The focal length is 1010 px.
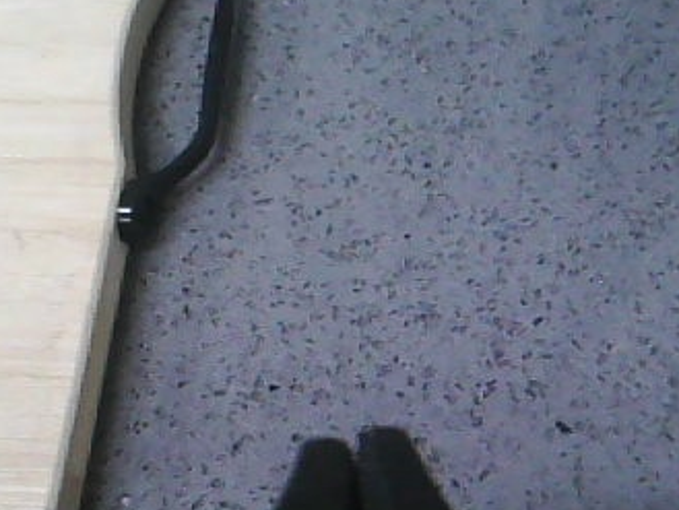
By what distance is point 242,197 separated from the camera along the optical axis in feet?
0.932

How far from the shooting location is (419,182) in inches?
11.06

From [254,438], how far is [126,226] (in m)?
0.066

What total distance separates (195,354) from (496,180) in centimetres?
9.5

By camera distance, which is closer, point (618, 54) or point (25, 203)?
point (25, 203)

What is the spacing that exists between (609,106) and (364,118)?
0.070 m

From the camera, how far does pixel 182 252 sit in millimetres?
278

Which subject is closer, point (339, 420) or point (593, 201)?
point (339, 420)

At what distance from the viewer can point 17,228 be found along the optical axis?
0.870ft

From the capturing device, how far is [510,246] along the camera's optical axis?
0.270 metres

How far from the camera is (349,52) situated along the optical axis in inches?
11.93

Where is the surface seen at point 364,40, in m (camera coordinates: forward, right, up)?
(0.305, 0.008, 0.065)

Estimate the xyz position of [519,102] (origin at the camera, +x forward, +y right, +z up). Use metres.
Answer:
(0.290, 0.052, 0.044)

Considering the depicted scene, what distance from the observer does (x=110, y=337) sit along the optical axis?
0.863ft

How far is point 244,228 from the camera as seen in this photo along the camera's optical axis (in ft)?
0.918

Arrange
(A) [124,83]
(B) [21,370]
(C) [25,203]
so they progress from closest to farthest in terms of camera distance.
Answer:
(B) [21,370], (C) [25,203], (A) [124,83]

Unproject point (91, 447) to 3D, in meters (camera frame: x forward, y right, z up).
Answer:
(0.255, -0.062, -0.048)

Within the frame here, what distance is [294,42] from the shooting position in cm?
30.7

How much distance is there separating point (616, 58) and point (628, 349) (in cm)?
9.1

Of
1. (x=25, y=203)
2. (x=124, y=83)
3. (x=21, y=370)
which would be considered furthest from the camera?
(x=124, y=83)

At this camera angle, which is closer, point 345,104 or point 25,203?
point 25,203

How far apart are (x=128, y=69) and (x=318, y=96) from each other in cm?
5.5

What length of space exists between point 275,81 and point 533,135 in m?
0.078
